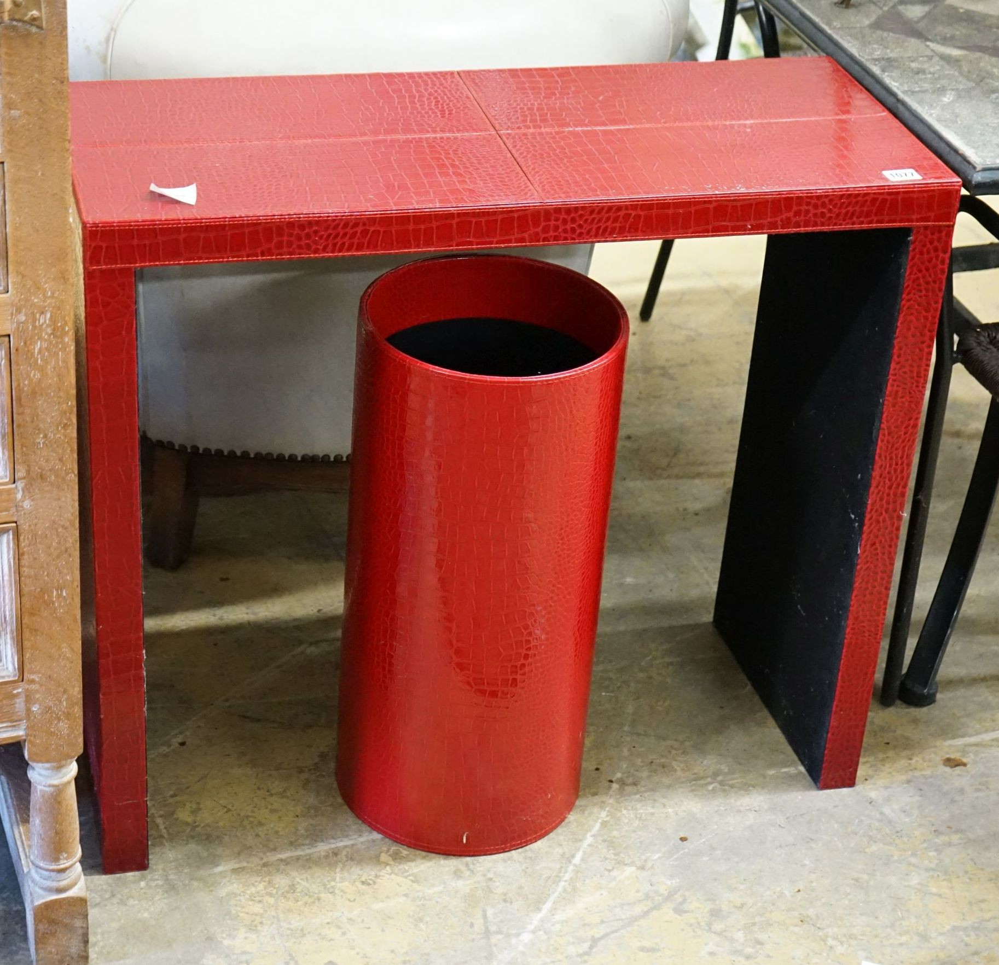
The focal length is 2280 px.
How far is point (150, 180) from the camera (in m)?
2.280
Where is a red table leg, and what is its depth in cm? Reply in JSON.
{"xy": [114, 573], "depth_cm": 238.1}
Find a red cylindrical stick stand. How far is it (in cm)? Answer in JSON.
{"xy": [476, 551], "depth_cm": 242.8}
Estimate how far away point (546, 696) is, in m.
2.555
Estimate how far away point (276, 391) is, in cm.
289.8
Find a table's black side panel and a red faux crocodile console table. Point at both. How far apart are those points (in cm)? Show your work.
Table's black side panel: pixel (806, 469), depth ≈ 269.5 cm
Red faux crocodile console table: pixel (558, 196), depth ≈ 231.1 cm
Gap across the image ≈ 40.8 cm
Depth gap = 269.5 − 231.1 = 38.4 cm
Straight-line distance = √(gap across the image² + depth gap²) = √(40.8² + 38.4²) = 56.0 cm
